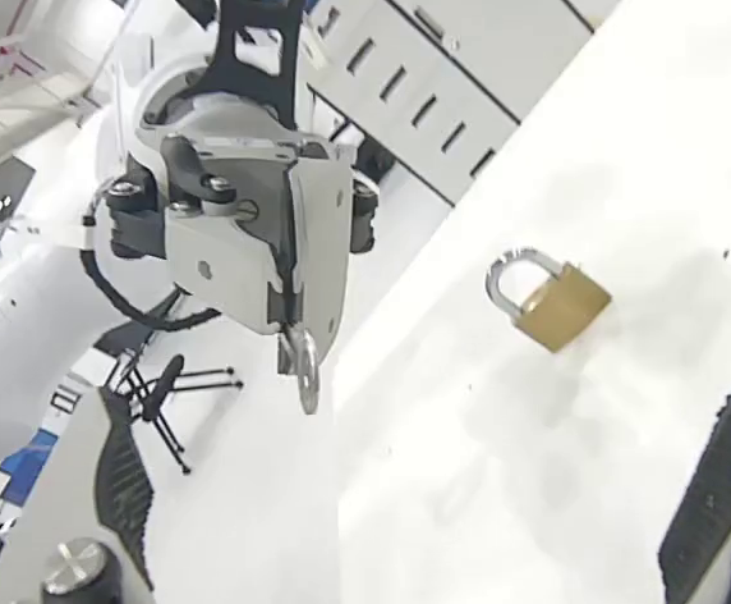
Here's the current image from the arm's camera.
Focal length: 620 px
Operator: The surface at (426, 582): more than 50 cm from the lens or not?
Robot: no
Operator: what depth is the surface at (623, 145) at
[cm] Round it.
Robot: around 38 cm
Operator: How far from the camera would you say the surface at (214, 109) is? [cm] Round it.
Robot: around 23 cm
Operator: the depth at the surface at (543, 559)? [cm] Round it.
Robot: around 25 cm
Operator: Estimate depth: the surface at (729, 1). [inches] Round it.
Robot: around 14 in
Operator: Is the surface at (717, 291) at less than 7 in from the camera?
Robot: no
